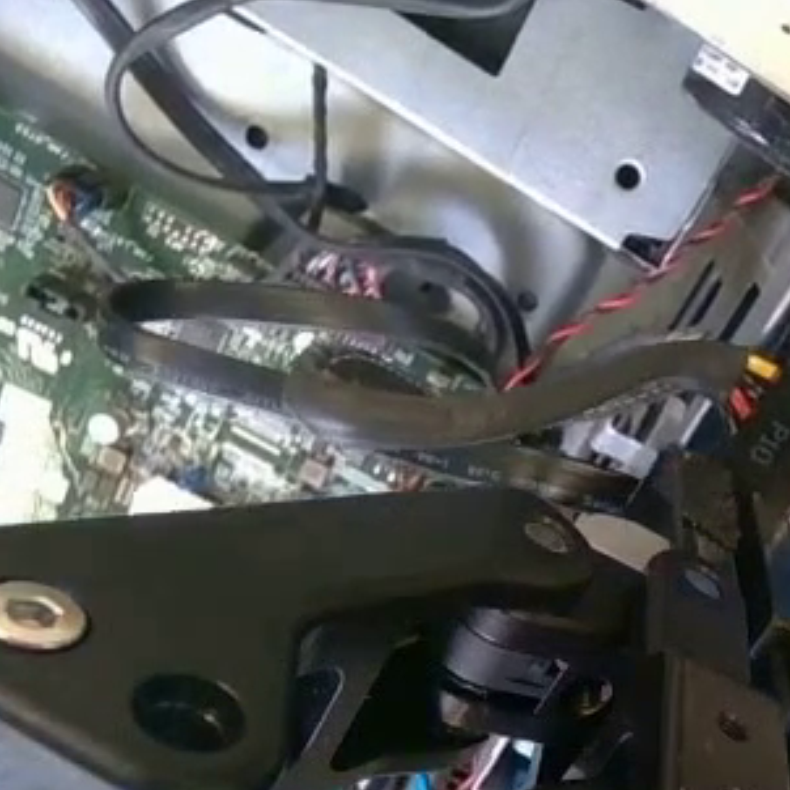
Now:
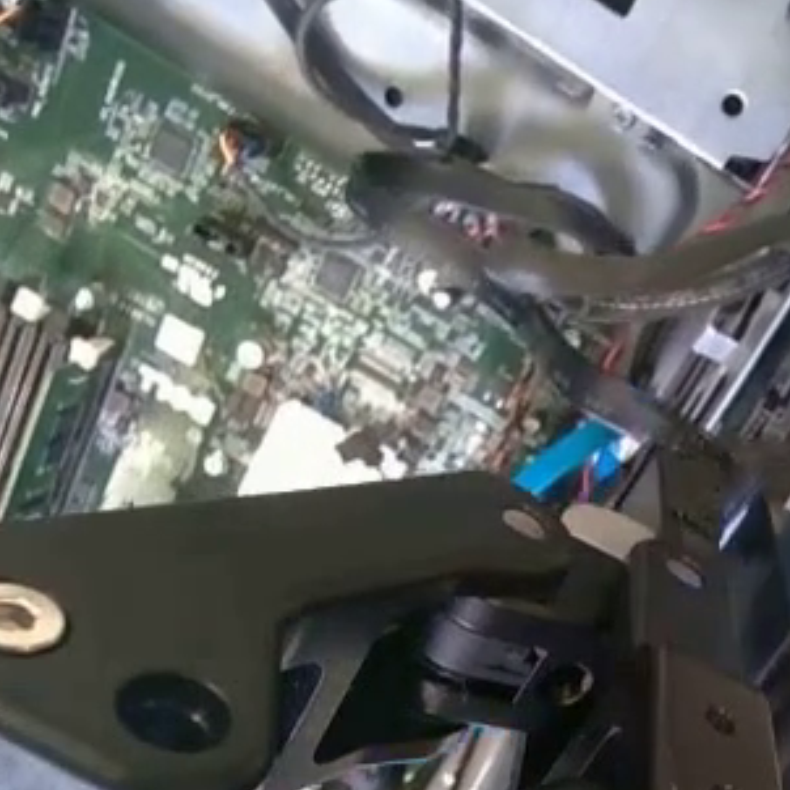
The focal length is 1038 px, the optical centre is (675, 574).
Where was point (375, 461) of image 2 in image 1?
hidden
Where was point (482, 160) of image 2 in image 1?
[361, 209]
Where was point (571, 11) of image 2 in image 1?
[435, 68]
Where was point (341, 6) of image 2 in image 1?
[189, 34]
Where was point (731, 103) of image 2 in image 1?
[626, 174]
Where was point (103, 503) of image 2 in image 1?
out of view
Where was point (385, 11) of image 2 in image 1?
[240, 40]
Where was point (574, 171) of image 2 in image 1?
[465, 217]
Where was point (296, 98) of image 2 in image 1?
[143, 138]
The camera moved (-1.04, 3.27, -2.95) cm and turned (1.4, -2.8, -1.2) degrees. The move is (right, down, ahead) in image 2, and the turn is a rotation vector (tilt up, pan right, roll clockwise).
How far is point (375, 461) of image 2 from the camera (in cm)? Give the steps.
Same point in image 1: hidden, so can't triangulate
Depth ≈ 33.8 cm
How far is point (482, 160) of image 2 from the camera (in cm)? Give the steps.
Same point in image 1: (361, 209)
Lens distortion: small
With the camera's turn undone = (361, 209) rotated by (-1.4, 2.8, 1.2) degrees = (425, 236)
Disparity in y = 236 - 160 = 76 px
Pixels from centre = 236 - 574 = -338 px
Depth = (focal length × move down - pixels from centre × move ahead) / disparity = (1038 × 3.27 - (-338) × (-2.95)) / 76 = (3394.26 - 997.1) / 76 = 2397.16 / 76 = 31.5 cm
